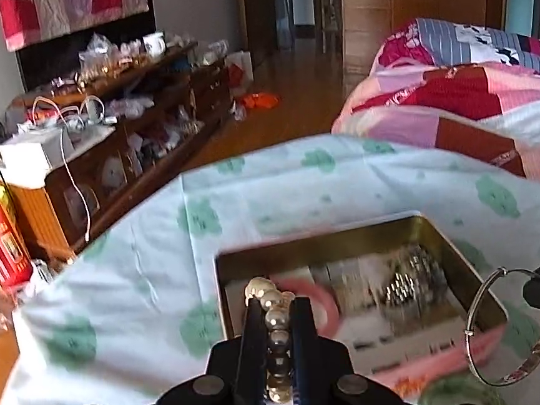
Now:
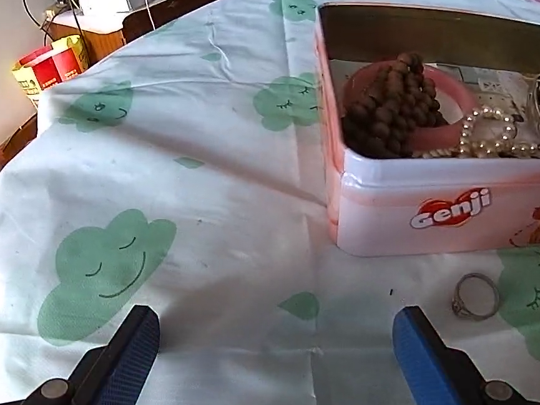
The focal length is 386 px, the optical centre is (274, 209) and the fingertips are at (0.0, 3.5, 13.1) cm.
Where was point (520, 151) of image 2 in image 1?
[372, 342]
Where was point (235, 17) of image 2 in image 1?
[152, 236]
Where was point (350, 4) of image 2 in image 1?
[237, 251]
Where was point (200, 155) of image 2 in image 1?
[154, 383]
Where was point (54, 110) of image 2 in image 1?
[41, 347]
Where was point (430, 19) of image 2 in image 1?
[299, 245]
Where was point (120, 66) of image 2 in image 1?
[74, 298]
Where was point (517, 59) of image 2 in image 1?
[376, 242]
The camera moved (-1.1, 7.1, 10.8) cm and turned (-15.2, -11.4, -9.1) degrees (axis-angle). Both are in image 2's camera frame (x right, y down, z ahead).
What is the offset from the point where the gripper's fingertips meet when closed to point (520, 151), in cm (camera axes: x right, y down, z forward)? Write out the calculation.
In image 1: (372, 342)
Lens distortion: too large to triangulate
Depth by eye: about 17.4 cm
Right of the camera: about 13.2 cm
Down from the camera: about -3.1 cm
Offset = (right, down, depth) - fingertips = (13.2, -3.1, 17.4) - (0.0, 3.5, 13.1) = (13.2, -6.6, 4.3) cm
Between the fingers? no
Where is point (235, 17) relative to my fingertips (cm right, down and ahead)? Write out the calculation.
In image 1: (152, 236)
Lens distortion: too large to triangulate
Depth by eye: about 29.6 cm
Right of the camera: about -3.3 cm
Down from the camera: about -16.3 cm
Offset = (right, down, depth) - fingertips = (-3.3, -16.3, 29.6) - (0.0, 3.5, 13.1) = (-3.3, -19.8, 16.5) cm
Between the fingers? no
